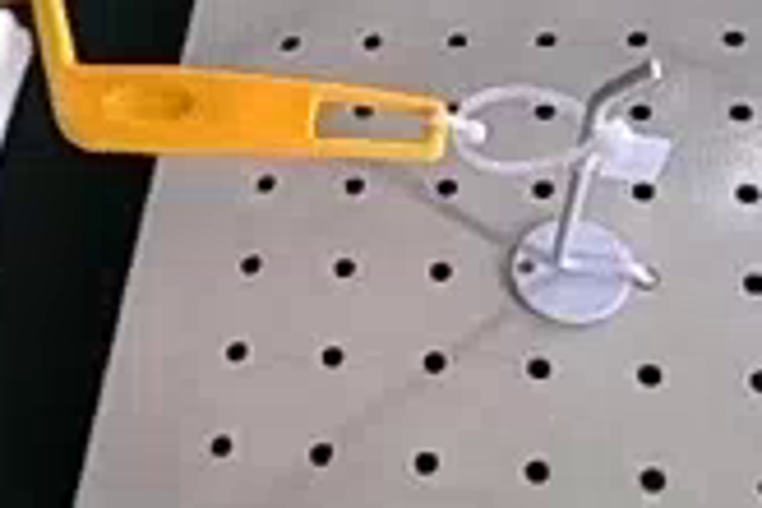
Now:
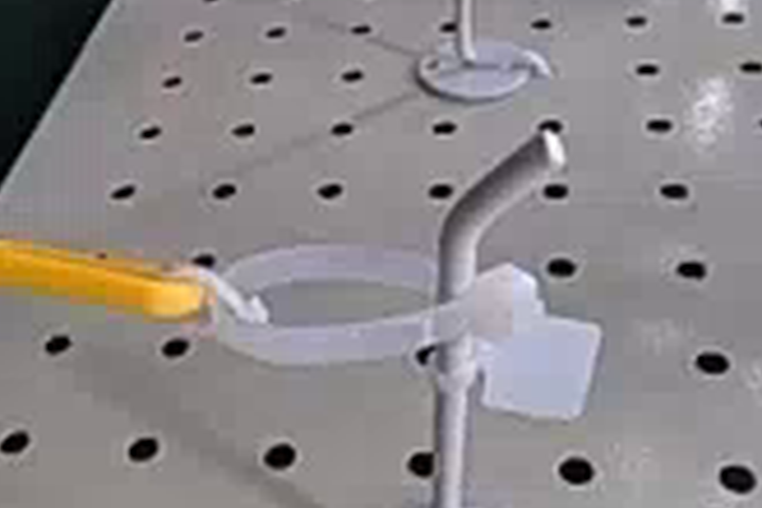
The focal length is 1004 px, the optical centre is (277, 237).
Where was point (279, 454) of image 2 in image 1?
[446, 186]
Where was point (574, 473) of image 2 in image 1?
[642, 192]
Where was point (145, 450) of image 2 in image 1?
[356, 186]
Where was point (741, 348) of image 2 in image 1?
[761, 100]
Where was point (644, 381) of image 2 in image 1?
[693, 127]
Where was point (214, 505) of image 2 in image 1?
[406, 221]
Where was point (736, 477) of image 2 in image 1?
[747, 193]
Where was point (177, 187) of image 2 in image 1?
out of view
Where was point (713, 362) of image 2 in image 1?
[742, 112]
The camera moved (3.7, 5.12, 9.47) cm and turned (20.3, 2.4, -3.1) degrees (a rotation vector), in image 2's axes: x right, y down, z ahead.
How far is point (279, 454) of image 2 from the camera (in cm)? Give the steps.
In image 1: (446, 186)
Lens distortion: small
Corrected for the turn = (446, 186) rotated by (-20.3, -2.4, 3.1) degrees = (402, 559)
Disparity in x = 402 − 279 = 123 px
Pixels from centre = 402 − 277 = 125 px
Depth = (focal length × move right − pixels from centre × move ahead) / disparity = (1004 × 3.7 − 125 × 9.47) / 123 = (3714.8 − 1183.75) / 123 = 2531.05 / 123 = 20.6 cm
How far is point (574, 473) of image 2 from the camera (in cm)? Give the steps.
In image 1: (642, 192)
Lens distortion: small
Corrected for the turn = (642, 192) rotated by (-20.3, -2.4, 3.1) degrees = (604, 576)
Disparity in y = 576 − 473 = 103 px
Pixels from centre = 576 − 237 = 339 px
Depth = (focal length × move down − pixels from centre × move ahead) / disparity = (1004 × 5.12 − 339 × 9.47) / 103 = (5140.48 − 3210.33) / 103 = 1930.15 / 103 = 18.7 cm
